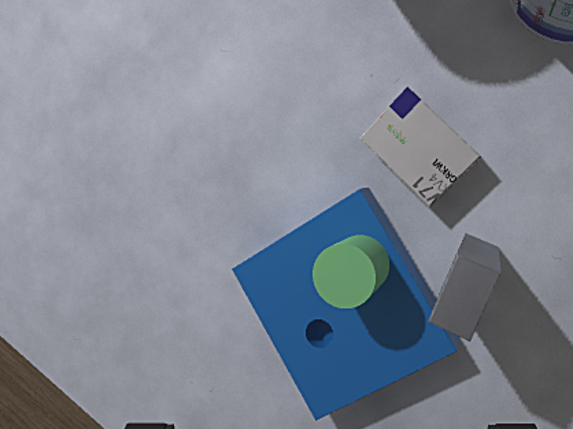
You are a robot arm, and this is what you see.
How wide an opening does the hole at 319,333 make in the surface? 1.7 centimetres
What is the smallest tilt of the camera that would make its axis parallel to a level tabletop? 68 degrees
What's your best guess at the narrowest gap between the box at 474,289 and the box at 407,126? 2.4 centimetres
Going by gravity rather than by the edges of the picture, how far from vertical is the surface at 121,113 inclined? 90 degrees
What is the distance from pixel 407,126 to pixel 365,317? 11.0 centimetres
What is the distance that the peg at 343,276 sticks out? 3.7 centimetres
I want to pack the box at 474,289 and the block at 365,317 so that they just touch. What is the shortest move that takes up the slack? 0.9 centimetres
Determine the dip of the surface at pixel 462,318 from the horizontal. 0 degrees
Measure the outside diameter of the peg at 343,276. 3.3 centimetres
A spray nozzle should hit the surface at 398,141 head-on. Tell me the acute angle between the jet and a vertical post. 0 degrees
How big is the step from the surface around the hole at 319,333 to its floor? 1.3 centimetres
